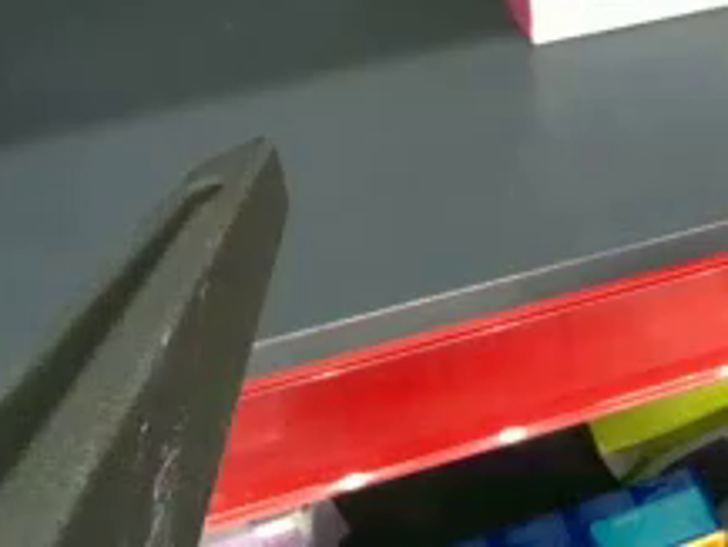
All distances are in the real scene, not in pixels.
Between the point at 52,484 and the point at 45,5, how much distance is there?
442 millimetres

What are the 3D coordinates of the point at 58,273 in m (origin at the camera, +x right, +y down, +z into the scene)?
(-0.090, 0.000, 0.371)

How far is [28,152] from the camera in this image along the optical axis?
0.42m

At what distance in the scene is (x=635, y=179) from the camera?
1.138 ft

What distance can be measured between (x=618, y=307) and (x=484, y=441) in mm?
57

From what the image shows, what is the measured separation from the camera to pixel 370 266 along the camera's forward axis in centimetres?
34.3

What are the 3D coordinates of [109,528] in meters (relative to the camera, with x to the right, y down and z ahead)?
(-0.018, 0.018, 0.087)

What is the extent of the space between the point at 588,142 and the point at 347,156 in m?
0.08

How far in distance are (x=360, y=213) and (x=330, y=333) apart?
5.0 centimetres

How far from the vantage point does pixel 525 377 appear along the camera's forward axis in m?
0.33

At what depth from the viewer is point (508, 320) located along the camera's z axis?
0.33 metres

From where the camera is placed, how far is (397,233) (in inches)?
13.80

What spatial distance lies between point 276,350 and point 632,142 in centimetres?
13.4

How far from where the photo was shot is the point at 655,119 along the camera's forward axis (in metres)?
0.37

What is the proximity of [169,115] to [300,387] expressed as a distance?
137 mm

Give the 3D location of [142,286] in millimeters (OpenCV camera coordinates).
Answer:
(-19, 1, 105)

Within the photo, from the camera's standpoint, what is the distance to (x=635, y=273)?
32.6 cm

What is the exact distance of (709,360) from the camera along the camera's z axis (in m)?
0.33
